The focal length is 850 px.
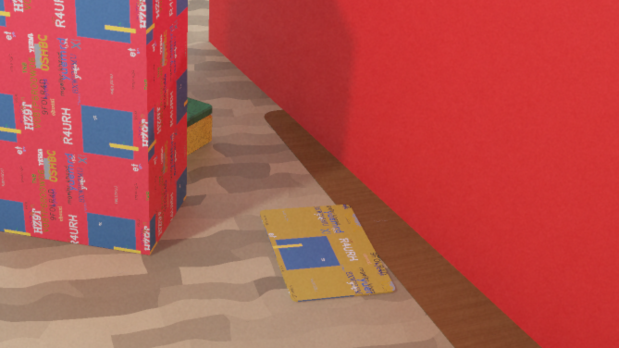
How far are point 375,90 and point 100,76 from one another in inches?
6.56

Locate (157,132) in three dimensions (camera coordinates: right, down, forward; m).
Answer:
(-0.075, -0.020, 0.426)

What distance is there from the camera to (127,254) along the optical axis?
0.444 meters

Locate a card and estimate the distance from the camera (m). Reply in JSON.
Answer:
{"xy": [324, 253], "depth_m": 0.455}

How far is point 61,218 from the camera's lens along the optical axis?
443 mm

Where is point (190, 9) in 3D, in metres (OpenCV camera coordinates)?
(-0.112, -0.155, 0.803)

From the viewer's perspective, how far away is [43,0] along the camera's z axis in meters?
0.388

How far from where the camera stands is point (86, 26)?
39.0cm

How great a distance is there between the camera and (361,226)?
1.579ft

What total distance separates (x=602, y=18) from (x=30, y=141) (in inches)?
10.73

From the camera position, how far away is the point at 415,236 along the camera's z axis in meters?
0.477

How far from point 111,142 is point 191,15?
1.298ft

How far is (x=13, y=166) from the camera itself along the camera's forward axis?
43.3 cm

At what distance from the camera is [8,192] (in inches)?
17.36
